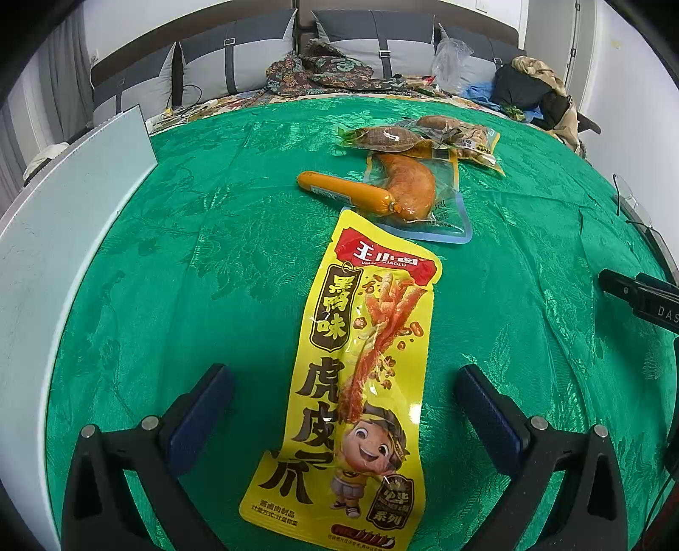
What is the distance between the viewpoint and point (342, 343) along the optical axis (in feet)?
0.349

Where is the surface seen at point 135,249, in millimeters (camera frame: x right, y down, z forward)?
(-173, -36, 165)

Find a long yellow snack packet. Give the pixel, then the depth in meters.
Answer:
[361, 381], 0.093 meters

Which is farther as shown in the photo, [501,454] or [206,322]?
[206,322]

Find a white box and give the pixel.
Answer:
[63, 237]

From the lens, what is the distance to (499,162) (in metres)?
0.252

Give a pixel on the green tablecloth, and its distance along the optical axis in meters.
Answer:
(191, 276), 0.147 meters

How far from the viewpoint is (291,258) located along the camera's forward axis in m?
0.154

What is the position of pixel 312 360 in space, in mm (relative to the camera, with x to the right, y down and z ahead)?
(-12, 28, 103)

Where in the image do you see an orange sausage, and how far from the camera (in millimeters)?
(343,193), 162 millimeters

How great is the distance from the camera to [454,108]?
1.330 ft

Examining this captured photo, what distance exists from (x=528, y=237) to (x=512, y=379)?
12.7 centimetres

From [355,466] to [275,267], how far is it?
0.115 meters

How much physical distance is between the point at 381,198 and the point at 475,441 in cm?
13.9

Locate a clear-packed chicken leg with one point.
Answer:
[413, 186]

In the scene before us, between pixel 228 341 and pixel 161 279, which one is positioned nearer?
pixel 228 341

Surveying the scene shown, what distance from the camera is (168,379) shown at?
10.8cm

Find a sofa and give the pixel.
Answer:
[254,55]

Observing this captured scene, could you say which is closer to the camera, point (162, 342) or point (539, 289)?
point (162, 342)

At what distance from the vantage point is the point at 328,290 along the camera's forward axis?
0.125 m

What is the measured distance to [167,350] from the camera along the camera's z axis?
0.384ft

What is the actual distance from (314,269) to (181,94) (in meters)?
1.330

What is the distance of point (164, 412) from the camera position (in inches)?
3.84
